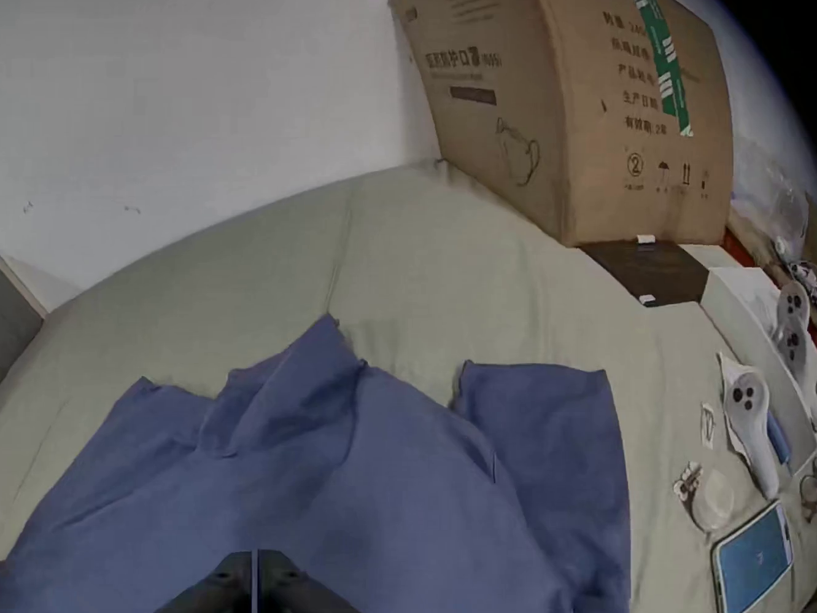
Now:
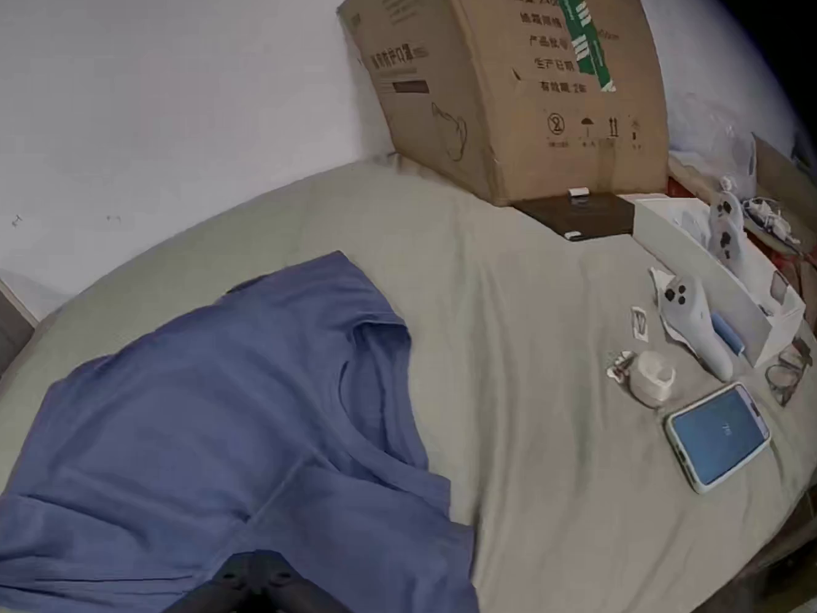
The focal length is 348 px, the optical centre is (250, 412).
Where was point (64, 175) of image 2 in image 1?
[80, 160]
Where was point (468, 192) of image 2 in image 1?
[531, 224]
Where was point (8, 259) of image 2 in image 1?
[17, 247]
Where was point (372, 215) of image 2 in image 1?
[428, 240]
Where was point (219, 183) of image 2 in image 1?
[249, 179]
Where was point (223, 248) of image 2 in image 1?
[254, 257]
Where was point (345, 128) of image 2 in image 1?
[391, 130]
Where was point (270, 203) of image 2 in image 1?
[306, 206]
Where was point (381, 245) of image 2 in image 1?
[442, 284]
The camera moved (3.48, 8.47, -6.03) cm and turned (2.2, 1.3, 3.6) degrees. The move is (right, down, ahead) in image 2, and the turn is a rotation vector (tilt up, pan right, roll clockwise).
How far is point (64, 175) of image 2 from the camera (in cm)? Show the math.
In image 1: (80, 160)
Lens distortion: too large to triangulate
Estimated depth ≈ 87.8 cm
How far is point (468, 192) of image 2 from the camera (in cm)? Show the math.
In image 1: (531, 224)
Lens distortion: too large to triangulate
Estimated depth ≈ 48.9 cm
